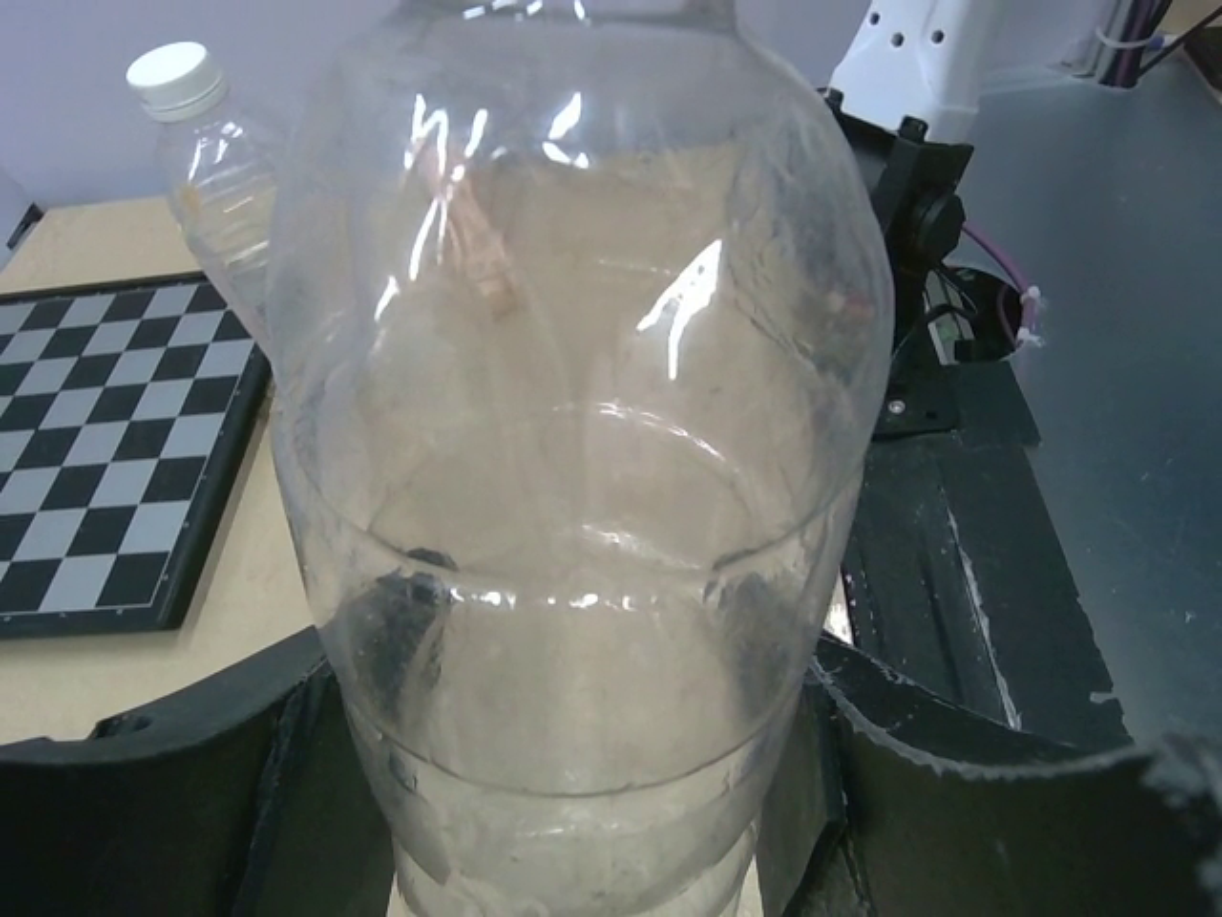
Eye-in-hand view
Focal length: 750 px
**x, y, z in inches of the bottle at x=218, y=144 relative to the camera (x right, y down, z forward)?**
[-7.8, -6.2, 14.2]

